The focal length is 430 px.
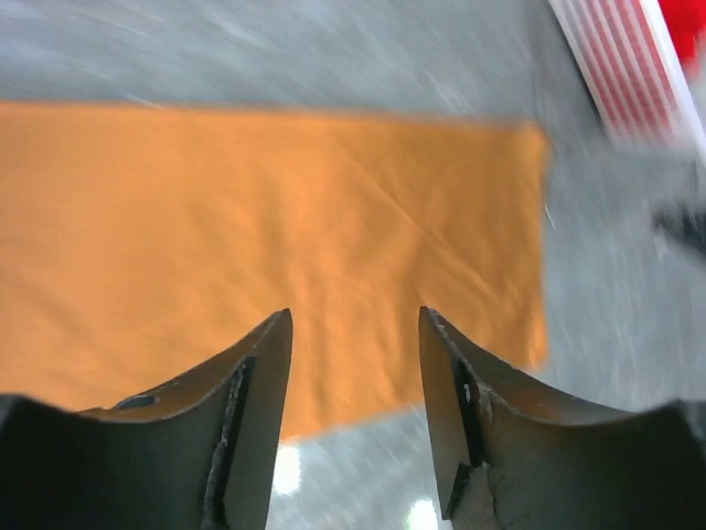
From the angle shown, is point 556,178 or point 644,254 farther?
point 644,254

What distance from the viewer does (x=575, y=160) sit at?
1.502 ft

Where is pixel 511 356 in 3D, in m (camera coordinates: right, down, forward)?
(0.149, 0.087, 0.423)

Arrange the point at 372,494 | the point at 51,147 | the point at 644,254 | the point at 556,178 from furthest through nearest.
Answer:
the point at 644,254 > the point at 556,178 > the point at 372,494 > the point at 51,147

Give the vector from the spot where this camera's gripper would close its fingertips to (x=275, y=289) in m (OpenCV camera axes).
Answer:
(-0.059, -0.002, 0.166)

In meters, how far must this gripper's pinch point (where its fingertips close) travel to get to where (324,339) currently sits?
0.190

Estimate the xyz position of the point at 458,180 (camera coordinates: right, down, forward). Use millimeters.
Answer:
(89, -78, 387)

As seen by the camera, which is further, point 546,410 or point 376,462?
point 376,462

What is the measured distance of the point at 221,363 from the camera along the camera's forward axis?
0.096 m

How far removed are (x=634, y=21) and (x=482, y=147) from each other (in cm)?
15.2

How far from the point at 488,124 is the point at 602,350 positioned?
0.290 meters

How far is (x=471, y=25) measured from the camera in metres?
0.390

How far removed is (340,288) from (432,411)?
0.219 meters

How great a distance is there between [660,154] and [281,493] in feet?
1.866

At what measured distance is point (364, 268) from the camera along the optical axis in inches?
13.69

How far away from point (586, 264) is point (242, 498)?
47.2 cm

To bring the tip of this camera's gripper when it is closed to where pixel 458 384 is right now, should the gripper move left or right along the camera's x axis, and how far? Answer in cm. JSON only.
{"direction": "right", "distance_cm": 2.3}

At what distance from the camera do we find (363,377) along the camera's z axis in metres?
0.350

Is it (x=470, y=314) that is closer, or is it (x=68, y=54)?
(x=68, y=54)

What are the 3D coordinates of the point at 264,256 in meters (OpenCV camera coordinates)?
(-0.068, -0.008, 0.311)

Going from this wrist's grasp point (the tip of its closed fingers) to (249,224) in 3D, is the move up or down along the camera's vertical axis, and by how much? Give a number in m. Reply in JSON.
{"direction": "up", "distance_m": 0.049}

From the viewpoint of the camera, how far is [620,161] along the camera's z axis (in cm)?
49.2

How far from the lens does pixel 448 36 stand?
37.9 cm

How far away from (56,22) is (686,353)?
0.736 metres

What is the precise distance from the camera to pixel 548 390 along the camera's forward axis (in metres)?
0.085

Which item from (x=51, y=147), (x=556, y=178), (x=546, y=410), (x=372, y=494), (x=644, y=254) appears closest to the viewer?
(x=546, y=410)

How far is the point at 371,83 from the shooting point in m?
0.346
